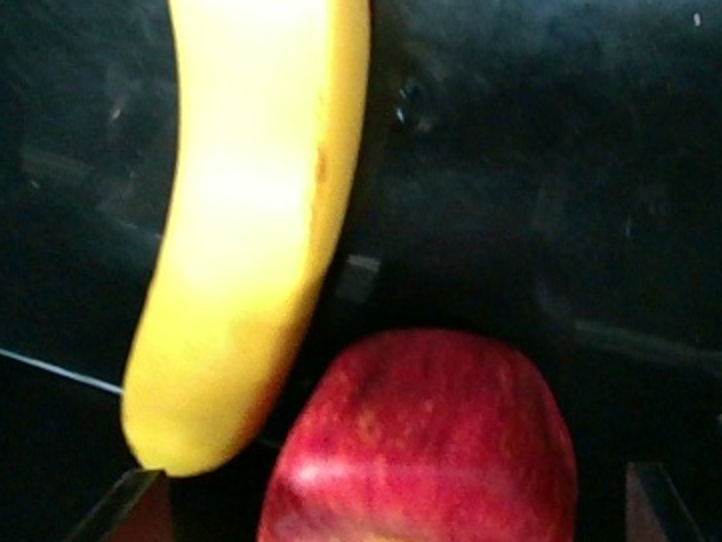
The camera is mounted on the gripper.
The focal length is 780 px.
Q: An arm moving in from the image's right side grabs the first object it reaches horizontally. Which is it, the banana seen at column 259, row 103 or the apple seen at column 417, row 493?
A: the apple
Q: After mirroring the image horizontally, which of the two has the larger x coordinate, the apple seen at column 417, row 493 or the banana seen at column 259, row 103?
A: the banana
